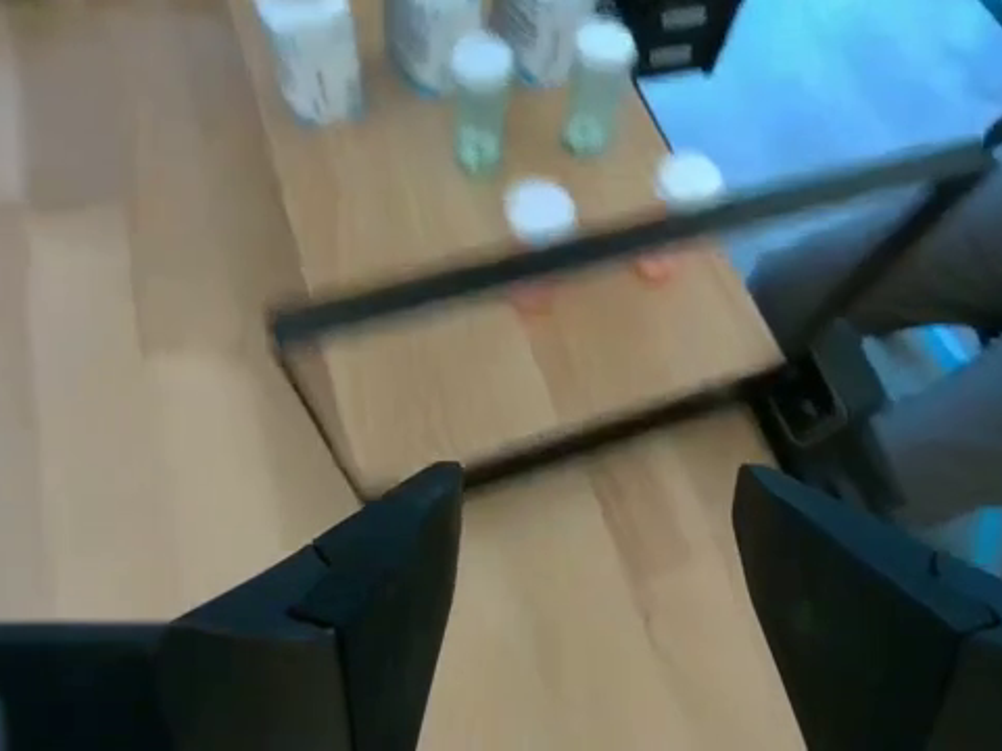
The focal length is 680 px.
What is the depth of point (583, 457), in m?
0.330
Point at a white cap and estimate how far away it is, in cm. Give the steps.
Location: (539, 205)
Edge pixels: (506, 211), (575, 211)
Apparent span = 575 - 506 = 69 px
True span: about 2.6 cm
Distance = focal length * true span / apparent span = 680 * 2.6 / 69 = 25.6 cm
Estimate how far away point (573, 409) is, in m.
0.290
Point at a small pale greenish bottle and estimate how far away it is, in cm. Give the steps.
Location: (604, 42)
Edge pixels: (570, 83), (626, 91)
Apparent span = sqrt((626 - 570)^2 + (91 - 83)^2) = 57 px
True span: about 2.6 cm
Distance = focal length * true span / apparent span = 680 * 2.6 / 57 = 31.0 cm
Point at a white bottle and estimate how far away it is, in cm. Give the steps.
Location: (303, 38)
Edge pixels: (278, 64), (356, 52)
Apparent span = sqrt((356 - 278)^2 + (64 - 52)^2) = 79 px
True span: about 3.6 cm
Distance = focal length * true span / apparent span = 680 * 3.6 / 79 = 31.0 cm
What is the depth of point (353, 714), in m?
0.063
